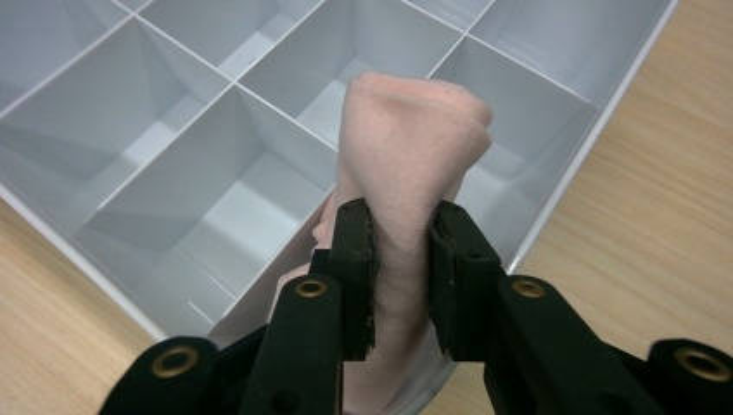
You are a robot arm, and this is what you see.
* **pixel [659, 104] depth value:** 22.5 centimetres
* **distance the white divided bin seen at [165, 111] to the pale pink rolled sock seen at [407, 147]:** 16.7 centimetres
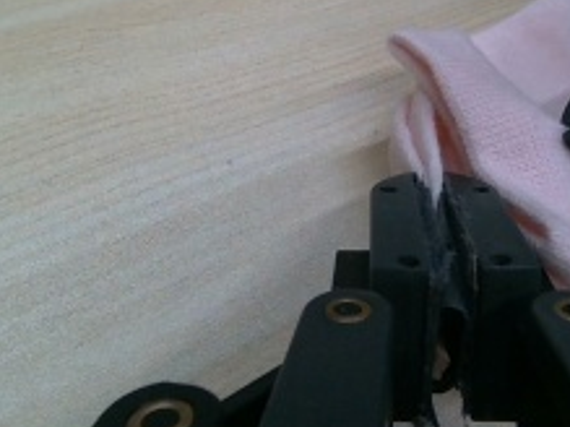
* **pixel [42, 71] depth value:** 12.2 centimetres
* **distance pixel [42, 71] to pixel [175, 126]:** 2.8 centimetres
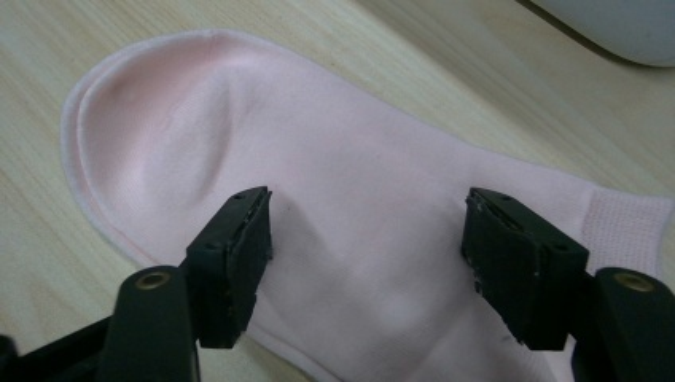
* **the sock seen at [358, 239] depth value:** 11.3 centimetres
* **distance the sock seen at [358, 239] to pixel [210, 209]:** 5.1 centimetres
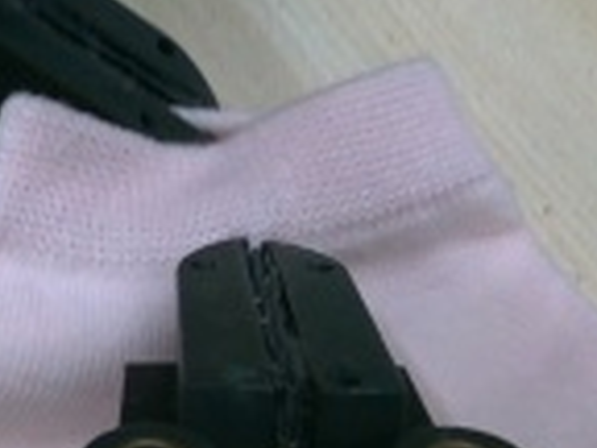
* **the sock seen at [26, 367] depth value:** 8.8 centimetres
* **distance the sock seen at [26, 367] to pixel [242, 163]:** 3.3 centimetres
